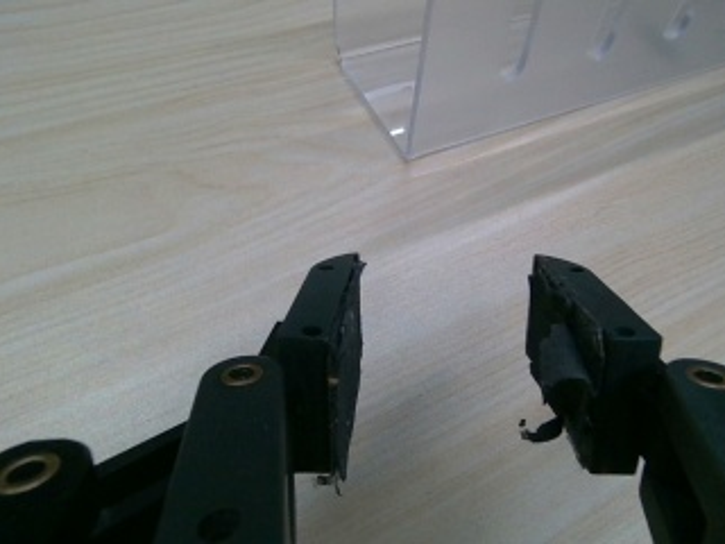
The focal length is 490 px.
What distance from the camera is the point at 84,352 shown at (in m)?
0.14

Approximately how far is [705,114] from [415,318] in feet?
0.57

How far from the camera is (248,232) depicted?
166 mm

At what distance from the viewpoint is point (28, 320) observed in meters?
0.15

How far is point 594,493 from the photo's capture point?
12.4 cm

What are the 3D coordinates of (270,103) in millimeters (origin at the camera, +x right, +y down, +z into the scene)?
(-36, -68, 201)

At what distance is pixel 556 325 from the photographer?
0.289 feet

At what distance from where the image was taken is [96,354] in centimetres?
14.2

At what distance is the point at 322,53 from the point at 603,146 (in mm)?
128

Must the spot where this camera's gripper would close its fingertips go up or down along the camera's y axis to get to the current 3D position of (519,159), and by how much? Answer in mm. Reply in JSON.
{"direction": "up", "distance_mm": 52}

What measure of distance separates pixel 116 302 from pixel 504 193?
133 millimetres

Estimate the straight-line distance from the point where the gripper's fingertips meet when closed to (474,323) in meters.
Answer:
0.04

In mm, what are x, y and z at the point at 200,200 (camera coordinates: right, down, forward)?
(-55, -24, 173)

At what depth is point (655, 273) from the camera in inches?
6.39

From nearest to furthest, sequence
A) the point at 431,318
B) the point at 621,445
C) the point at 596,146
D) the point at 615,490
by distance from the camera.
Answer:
the point at 621,445 < the point at 615,490 < the point at 431,318 < the point at 596,146

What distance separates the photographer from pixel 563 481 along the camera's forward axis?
0.413 ft

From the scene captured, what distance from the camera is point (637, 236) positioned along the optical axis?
0.17 metres

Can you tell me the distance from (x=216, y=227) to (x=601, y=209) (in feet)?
0.45

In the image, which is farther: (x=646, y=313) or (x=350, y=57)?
(x=350, y=57)

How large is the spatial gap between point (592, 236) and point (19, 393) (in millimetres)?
181

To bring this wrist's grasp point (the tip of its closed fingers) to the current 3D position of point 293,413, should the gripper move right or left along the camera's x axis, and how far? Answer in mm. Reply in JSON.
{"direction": "left", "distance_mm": 30}

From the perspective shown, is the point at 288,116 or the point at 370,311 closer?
the point at 370,311

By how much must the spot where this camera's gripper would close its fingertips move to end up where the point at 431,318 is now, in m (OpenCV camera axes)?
(0.002, 0.007, 0.039)

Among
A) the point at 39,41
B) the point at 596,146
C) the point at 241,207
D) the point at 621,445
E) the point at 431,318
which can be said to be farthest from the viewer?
the point at 39,41

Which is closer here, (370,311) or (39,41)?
(370,311)

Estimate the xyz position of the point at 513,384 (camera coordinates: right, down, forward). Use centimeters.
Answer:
(4.4, 3.3, 14.0)

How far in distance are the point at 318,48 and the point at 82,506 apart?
20.8 centimetres
